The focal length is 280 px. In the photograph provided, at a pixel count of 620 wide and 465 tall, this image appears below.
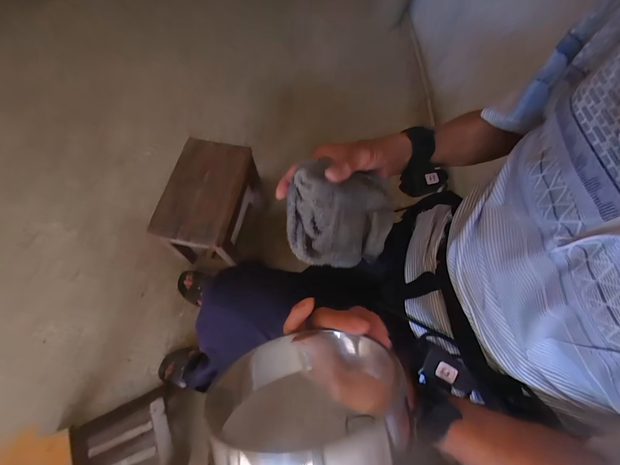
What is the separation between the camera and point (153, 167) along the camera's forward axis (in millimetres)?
1303

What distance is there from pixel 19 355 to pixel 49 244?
446mm

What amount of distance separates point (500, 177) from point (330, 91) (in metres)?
0.62

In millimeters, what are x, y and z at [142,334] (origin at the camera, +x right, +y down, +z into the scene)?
(-581, 353, 955)

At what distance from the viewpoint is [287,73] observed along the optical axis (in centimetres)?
73.8

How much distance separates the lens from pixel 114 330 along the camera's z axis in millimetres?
955

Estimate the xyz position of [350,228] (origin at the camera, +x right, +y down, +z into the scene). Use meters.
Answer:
(0.050, -0.005, 0.339)

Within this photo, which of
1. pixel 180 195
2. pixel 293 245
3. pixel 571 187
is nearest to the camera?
pixel 571 187

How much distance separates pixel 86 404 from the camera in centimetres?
85.6

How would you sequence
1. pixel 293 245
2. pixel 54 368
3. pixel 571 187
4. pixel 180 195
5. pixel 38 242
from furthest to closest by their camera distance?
pixel 38 242 > pixel 54 368 > pixel 180 195 > pixel 293 245 > pixel 571 187

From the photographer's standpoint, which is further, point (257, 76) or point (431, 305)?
point (257, 76)

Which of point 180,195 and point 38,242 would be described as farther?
point 38,242

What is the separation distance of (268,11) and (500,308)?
566 millimetres

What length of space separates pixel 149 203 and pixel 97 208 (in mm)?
208

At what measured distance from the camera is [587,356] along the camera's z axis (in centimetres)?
22.2

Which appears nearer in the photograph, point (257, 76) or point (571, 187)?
point (571, 187)

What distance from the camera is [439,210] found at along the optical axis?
19.13 inches

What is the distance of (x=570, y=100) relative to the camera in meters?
0.23

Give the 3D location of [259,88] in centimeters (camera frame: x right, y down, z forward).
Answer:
(-15.9, -45.4, 86.8)

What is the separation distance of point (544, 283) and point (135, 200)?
1.53 m

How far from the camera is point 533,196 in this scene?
0.822 feet

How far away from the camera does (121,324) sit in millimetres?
962

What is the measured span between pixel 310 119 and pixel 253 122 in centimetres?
24.4
